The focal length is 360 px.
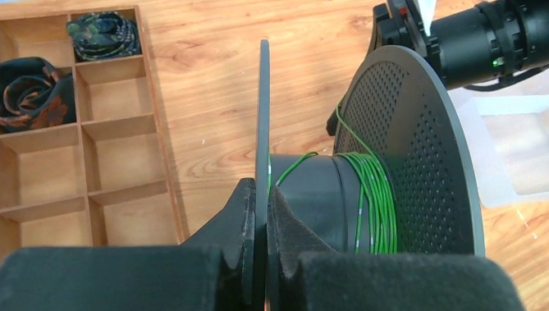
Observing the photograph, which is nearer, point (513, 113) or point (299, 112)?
point (299, 112)

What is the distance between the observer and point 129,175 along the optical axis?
1.385 ft

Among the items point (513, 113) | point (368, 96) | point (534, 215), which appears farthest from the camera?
point (513, 113)

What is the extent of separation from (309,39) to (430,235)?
1.590 ft

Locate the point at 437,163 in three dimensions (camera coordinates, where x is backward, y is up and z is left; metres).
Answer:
(-0.126, -0.003, -0.057)

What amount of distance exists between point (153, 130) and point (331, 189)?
332 mm

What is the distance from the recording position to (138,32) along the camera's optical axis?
0.459 m

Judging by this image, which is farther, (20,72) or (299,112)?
(299,112)

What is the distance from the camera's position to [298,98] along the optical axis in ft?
1.688

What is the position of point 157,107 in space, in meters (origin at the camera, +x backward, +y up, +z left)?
(-0.415, 0.058, 0.140)

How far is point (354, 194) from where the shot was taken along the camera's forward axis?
0.166 meters

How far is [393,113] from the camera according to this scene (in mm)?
163

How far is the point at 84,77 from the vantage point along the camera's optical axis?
441 millimetres

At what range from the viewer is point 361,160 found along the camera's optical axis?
17.4cm

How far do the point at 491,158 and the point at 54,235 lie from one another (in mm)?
545

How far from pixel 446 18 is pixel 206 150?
0.305 metres

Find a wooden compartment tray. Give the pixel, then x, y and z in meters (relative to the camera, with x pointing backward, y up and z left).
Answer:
(83, 128), at (-0.395, 0.031, 0.219)

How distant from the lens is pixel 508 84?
0.905 ft
